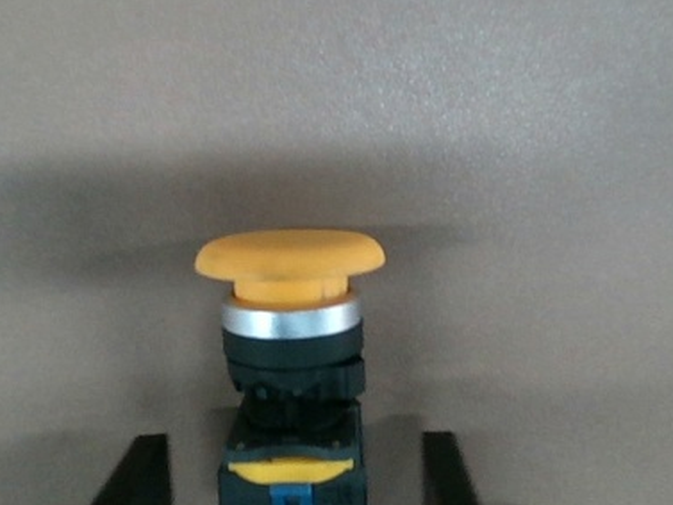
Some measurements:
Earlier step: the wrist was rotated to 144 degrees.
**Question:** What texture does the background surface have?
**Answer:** It is a plain grey-brown surface with a fine, slightly speckled sheen.

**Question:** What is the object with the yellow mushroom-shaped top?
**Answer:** Button

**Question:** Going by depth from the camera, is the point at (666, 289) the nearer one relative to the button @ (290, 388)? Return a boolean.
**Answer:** False

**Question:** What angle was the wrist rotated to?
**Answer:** The wrist was rotated to 144 degrees.

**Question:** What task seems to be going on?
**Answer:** The gripper seems to be lining up to grasp a push button lying on a plain surface.

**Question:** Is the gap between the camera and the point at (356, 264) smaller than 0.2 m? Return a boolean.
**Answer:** True

